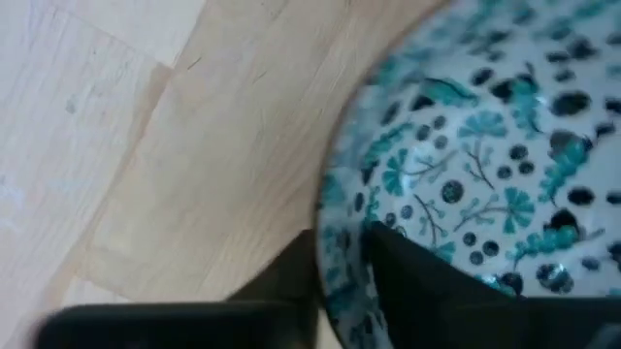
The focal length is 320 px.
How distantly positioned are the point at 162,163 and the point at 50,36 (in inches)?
2.29

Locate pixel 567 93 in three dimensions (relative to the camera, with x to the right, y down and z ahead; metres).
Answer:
(0.087, -0.029, 0.106)

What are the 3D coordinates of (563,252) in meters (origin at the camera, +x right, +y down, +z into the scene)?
(0.093, 0.028, 0.116)

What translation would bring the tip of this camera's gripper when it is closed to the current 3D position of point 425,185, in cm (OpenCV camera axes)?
(3.0, -1.6, 0.4)

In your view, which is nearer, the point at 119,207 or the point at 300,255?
the point at 300,255

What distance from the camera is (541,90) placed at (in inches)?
4.19

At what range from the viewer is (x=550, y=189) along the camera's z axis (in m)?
0.114

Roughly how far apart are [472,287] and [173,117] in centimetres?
11.1

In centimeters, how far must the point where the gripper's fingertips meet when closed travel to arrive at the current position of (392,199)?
2.1

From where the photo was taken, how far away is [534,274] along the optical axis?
4.59 inches

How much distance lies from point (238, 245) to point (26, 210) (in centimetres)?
8.2

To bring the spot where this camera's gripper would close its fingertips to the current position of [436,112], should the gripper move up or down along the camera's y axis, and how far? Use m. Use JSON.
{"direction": "up", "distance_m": 0.041}

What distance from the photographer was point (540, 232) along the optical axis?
0.116 meters

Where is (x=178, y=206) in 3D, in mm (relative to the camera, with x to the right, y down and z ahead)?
(-54, 11, 124)

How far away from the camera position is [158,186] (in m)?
0.123

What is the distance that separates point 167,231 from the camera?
12.6cm

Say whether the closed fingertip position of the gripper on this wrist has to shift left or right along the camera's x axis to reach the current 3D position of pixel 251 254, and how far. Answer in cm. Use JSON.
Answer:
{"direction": "left", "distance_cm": 3.6}

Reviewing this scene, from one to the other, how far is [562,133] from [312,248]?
0.325ft

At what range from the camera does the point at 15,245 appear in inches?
4.80

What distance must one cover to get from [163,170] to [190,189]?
0.041 ft

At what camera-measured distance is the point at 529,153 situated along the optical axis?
0.113 metres

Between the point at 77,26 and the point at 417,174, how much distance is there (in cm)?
13.3

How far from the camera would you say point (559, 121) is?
110 millimetres

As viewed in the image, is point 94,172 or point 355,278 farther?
point 94,172

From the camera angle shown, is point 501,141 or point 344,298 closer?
point 344,298
